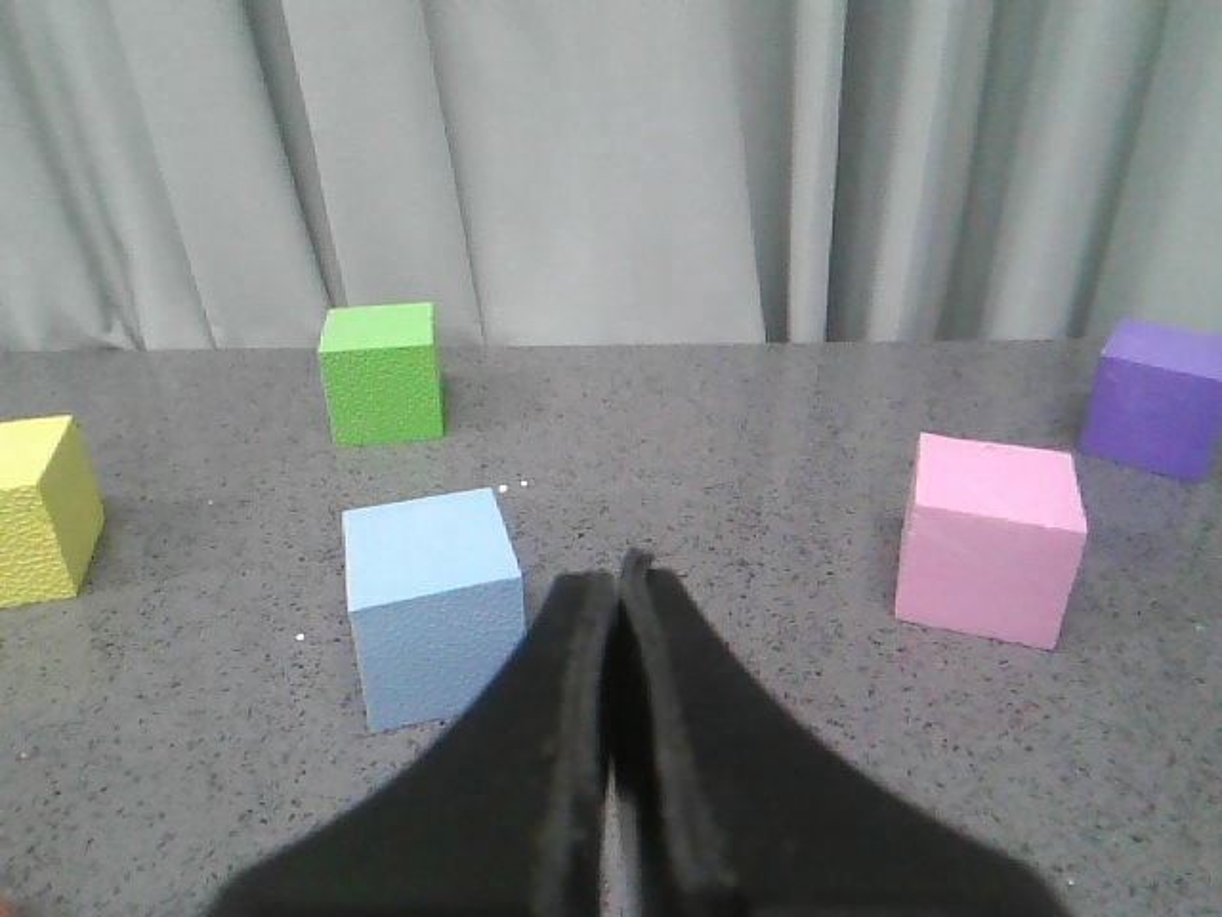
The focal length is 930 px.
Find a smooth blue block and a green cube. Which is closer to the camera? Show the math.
Smooth blue block: at (434, 577), depth ≈ 33.5 cm
Green cube: at (379, 362), depth ≈ 51.1 cm
Comparison: 33.5 < 51.1
Closer: smooth blue block
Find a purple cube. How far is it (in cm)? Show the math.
Location: (1156, 402)
Endpoints: (1143, 467), (1175, 330)
Span in the image = sqrt((1175 - 1143)^2 + (467 - 330)^2) = 141 px
Real span ≈ 7.6 cm
Depth = focal length * real span / span in the image = 930 * 7.6 / 141 = 50.1 cm
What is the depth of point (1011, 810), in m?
0.32
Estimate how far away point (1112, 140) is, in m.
0.62
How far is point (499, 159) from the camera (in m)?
0.61
